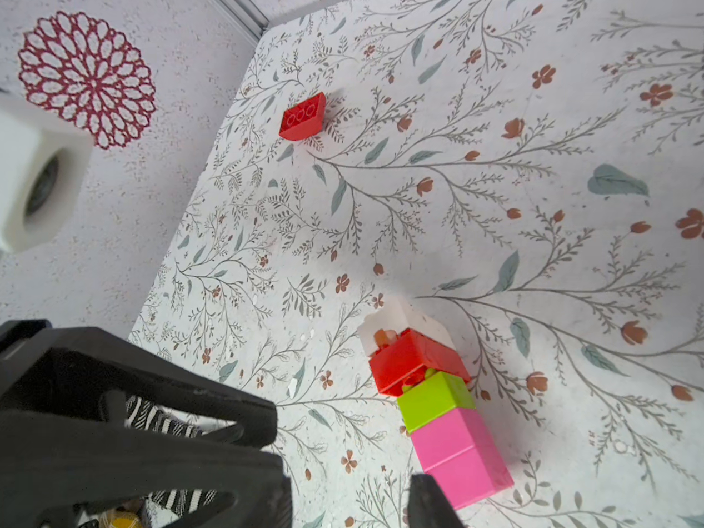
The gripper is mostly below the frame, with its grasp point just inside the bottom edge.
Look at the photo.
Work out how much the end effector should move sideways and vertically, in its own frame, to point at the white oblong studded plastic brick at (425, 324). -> 46 mm right; 37 mm down
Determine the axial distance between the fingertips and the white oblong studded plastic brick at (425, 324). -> Roughly 135 mm
